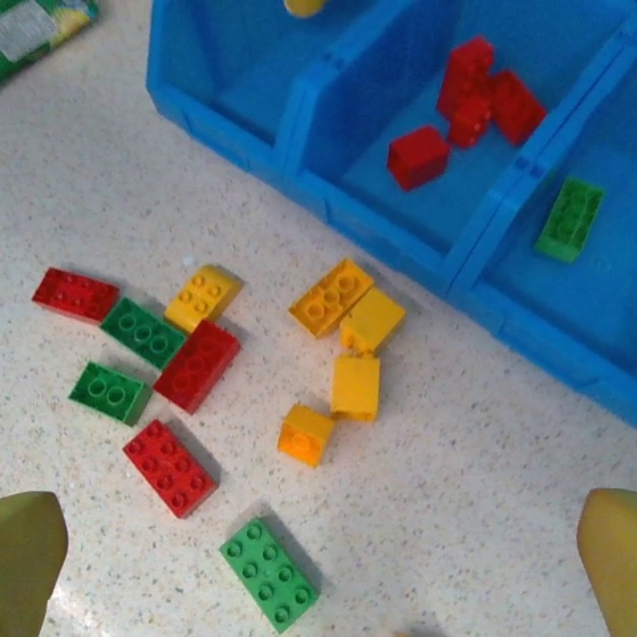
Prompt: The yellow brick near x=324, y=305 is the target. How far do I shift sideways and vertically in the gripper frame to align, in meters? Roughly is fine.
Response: 0.01 meters to the right, 0.09 meters down

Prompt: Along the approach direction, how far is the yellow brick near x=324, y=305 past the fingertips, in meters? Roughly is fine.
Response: 0.29 meters

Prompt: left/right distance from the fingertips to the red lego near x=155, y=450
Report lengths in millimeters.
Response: 111 millimeters to the left

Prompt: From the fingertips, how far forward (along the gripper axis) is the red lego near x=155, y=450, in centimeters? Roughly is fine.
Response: 21 centimeters

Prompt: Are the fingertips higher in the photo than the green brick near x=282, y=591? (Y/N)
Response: Y

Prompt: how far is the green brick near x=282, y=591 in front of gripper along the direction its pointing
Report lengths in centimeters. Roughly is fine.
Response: 15 centimeters

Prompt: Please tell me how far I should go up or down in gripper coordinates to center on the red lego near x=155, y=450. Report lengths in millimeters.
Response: 165 millimeters down

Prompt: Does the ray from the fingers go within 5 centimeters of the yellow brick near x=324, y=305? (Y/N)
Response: N

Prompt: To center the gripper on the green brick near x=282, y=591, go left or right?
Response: Left

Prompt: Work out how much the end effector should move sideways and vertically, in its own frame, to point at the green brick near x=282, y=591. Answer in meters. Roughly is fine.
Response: 0.02 meters to the left, 0.22 meters down

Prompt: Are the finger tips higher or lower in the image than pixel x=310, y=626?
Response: Higher

